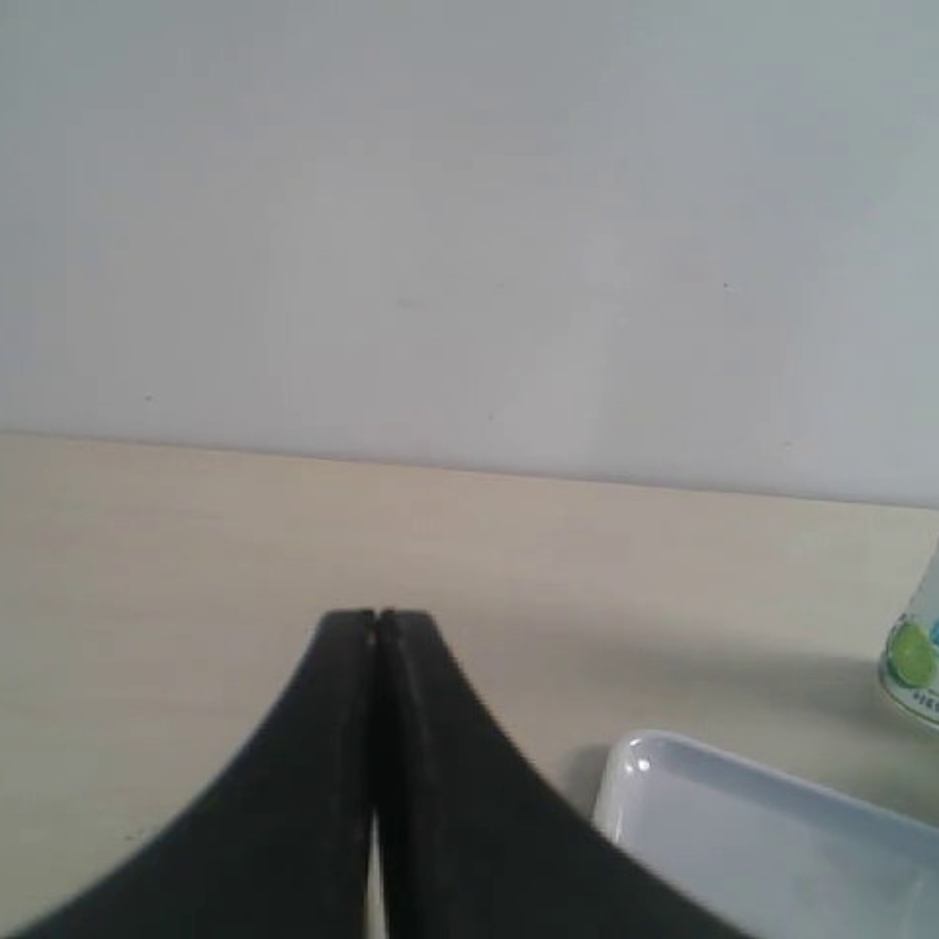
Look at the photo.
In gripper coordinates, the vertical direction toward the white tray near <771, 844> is down.
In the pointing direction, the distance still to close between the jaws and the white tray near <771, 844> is 21.9 centimeters.
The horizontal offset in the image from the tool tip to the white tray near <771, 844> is 16.4 centimeters right.
